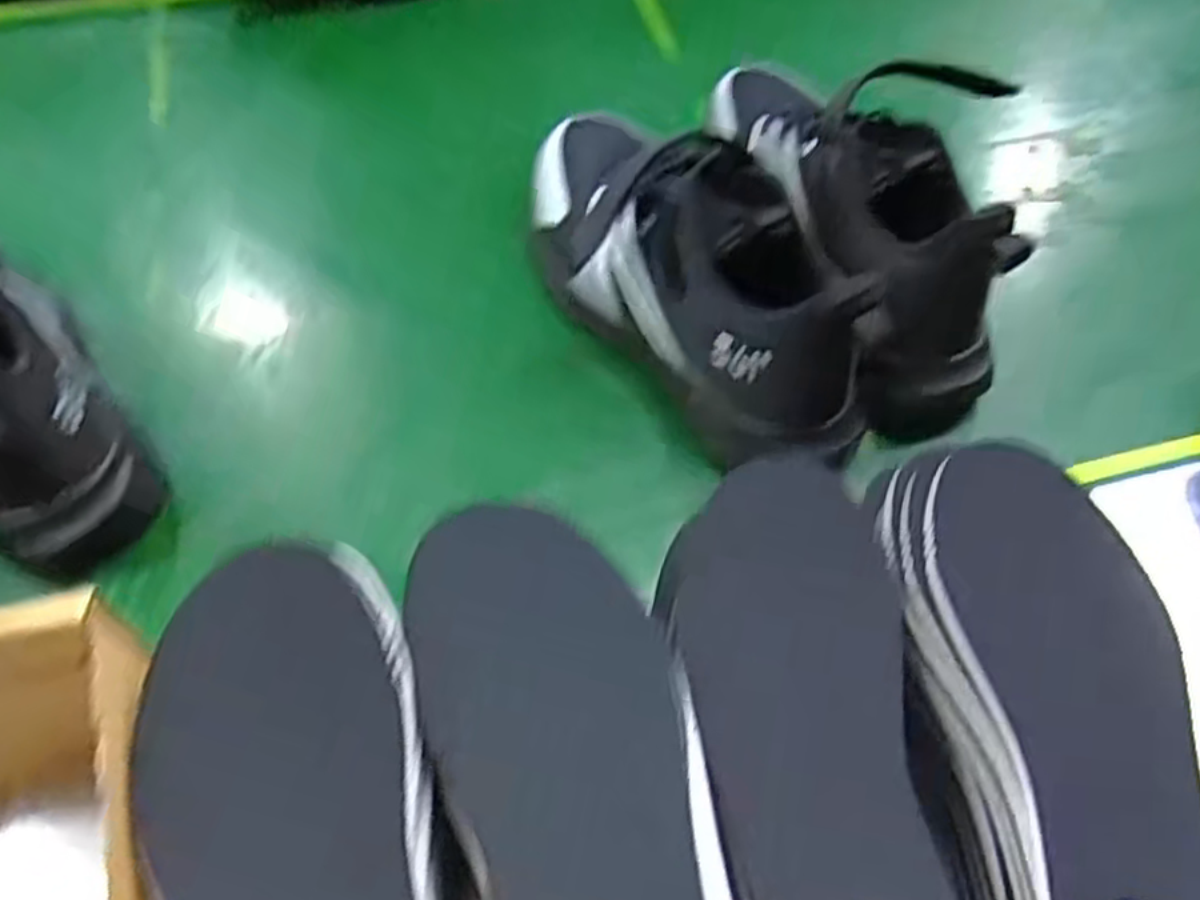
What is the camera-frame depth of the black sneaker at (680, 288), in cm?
44.5
